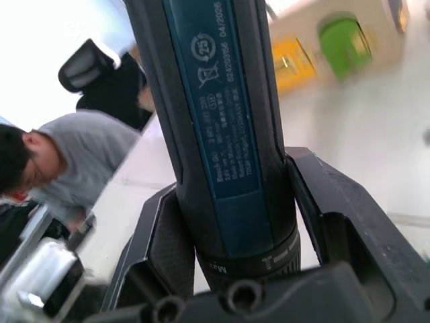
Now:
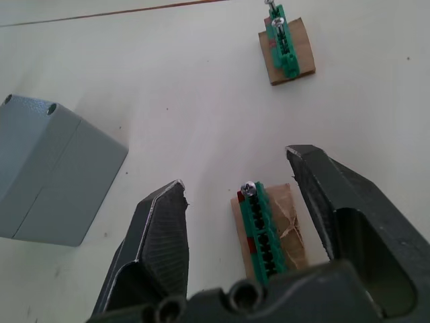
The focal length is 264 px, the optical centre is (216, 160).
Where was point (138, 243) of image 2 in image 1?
on the gripper
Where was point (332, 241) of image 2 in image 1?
on the gripper
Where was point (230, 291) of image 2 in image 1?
on the gripper
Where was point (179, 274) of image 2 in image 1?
on the gripper
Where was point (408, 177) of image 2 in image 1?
out of view
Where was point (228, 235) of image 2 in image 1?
out of view
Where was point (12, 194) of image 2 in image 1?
out of view
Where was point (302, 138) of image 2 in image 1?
out of view
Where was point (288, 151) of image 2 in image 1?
on the gripper
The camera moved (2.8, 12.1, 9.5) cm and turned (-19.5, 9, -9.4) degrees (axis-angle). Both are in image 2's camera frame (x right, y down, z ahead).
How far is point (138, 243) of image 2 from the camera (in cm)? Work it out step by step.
Same point in image 1: it moves with the camera, so can't triangulate
Depth ≈ 6.7 cm
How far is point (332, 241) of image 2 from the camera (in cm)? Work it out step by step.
Same point in image 1: it moves with the camera, so can't triangulate
Depth ≈ 6.9 cm
